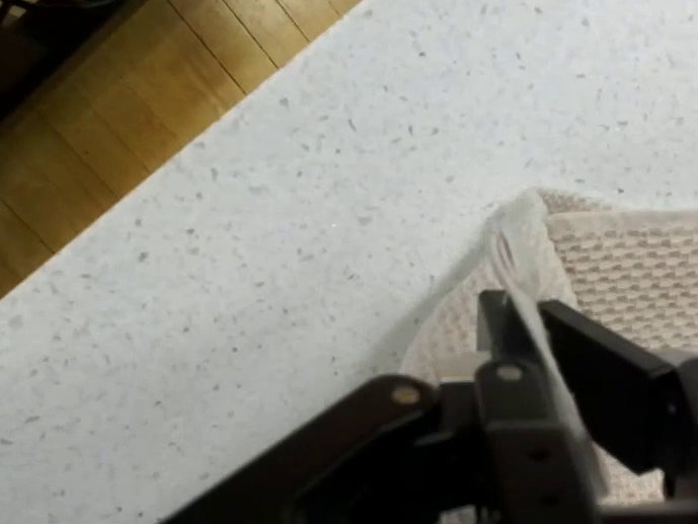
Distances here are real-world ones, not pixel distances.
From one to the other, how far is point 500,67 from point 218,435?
15.4cm

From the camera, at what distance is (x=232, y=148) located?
235 millimetres

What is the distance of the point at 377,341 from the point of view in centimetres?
25.2

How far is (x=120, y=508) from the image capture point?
0.250m

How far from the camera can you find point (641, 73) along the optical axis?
24.9 centimetres

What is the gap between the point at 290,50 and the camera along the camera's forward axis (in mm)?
1059

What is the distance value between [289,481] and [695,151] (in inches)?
8.52

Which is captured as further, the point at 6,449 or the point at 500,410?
the point at 6,449

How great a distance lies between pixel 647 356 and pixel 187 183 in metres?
0.152

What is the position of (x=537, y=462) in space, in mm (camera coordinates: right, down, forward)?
(24, 25, 93)

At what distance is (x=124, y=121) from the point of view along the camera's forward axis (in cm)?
104.6

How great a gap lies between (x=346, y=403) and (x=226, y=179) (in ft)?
0.442

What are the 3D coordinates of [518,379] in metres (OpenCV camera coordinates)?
(0.028, 0.019, 0.120)

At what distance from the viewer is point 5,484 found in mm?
244

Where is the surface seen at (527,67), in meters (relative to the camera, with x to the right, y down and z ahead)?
(0.060, -0.065, 0.244)

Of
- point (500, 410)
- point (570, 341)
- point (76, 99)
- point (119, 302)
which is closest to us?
point (500, 410)

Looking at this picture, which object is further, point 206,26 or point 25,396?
point 206,26

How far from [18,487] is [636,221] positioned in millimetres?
220

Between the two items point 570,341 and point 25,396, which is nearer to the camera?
point 570,341

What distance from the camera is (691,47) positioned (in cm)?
25.0

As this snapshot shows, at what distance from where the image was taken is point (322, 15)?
1057mm

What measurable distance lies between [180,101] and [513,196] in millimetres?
875

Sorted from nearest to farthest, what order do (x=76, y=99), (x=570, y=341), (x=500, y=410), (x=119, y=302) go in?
(x=500, y=410), (x=570, y=341), (x=119, y=302), (x=76, y=99)
